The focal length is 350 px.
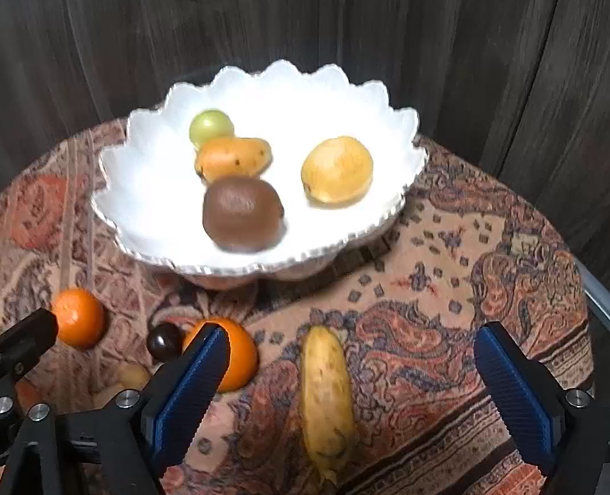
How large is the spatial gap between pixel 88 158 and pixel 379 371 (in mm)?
418

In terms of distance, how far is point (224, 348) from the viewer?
0.11m

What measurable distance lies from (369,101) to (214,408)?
0.30m

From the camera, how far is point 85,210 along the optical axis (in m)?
0.33

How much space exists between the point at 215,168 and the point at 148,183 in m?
0.07

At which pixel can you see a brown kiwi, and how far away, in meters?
[243,214], 0.250 meters

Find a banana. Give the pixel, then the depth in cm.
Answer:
(326, 399), 18.5 cm

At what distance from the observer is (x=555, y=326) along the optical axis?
21.4 centimetres

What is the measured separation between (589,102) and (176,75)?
1.818 feet

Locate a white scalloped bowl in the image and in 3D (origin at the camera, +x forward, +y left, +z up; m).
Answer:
[142,229], at (0.265, 0.134, 0.013)

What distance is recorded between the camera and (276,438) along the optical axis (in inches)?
7.58

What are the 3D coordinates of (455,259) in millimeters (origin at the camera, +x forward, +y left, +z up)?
(264, -121, -11)

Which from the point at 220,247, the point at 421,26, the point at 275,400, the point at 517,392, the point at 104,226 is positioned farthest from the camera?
the point at 421,26

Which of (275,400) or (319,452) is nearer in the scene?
(319,452)

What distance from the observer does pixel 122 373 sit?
0.20 m

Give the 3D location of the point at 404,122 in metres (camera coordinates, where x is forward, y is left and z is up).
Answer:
(0.285, -0.086, 0.110)

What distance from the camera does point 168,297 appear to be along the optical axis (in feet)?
0.85

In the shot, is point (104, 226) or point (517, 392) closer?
point (517, 392)

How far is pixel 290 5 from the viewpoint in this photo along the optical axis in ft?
1.55

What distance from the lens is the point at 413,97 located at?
0.45 m
